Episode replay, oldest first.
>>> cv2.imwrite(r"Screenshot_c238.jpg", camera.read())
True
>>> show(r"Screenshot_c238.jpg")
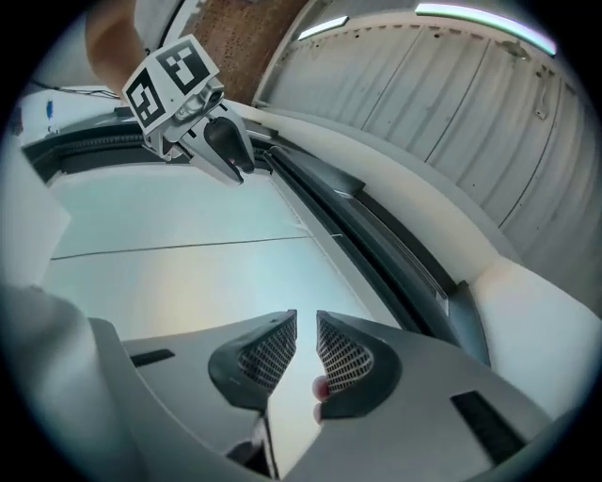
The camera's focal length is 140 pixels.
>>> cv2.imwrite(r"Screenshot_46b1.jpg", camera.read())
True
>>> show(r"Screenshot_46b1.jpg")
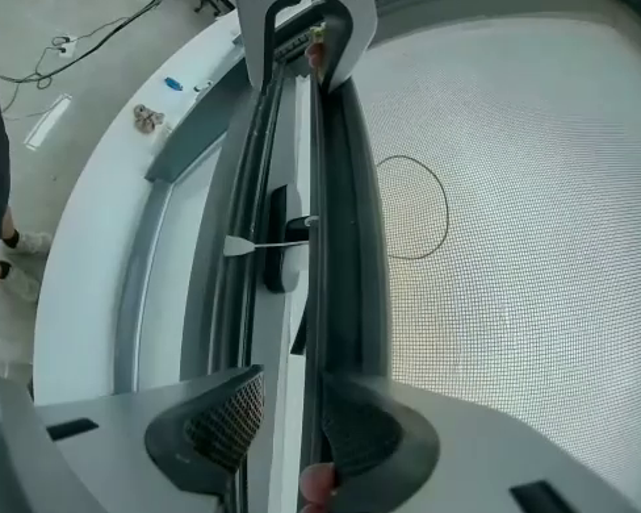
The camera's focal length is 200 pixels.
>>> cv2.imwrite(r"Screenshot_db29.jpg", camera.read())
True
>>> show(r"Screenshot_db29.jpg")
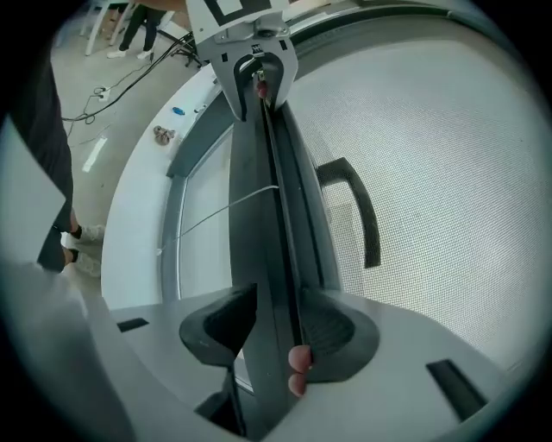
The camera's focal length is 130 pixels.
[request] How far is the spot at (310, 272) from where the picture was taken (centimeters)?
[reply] About 10.7 cm
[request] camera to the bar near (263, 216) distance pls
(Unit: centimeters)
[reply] About 13.0 cm
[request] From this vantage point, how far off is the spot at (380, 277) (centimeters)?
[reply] About 12.3 cm
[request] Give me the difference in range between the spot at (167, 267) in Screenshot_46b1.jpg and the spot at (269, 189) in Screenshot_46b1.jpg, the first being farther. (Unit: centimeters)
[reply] About 29.1 cm
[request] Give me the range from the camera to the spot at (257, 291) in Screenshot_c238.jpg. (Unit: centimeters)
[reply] About 19.1 cm
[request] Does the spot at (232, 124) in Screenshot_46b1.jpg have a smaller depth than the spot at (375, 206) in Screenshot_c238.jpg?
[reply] Yes
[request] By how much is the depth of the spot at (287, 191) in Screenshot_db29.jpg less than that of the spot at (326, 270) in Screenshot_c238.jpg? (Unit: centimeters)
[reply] 15.2 cm
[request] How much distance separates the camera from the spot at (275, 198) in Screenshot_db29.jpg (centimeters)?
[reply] About 12.8 cm
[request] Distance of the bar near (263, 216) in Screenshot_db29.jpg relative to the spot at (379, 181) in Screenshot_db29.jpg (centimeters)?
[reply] About 15.5 cm
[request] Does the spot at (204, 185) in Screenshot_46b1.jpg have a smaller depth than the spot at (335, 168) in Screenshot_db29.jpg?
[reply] No
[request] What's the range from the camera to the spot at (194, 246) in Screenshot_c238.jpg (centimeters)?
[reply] About 19.1 cm
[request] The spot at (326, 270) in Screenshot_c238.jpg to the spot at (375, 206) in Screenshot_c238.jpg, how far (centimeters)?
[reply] About 77.5 cm
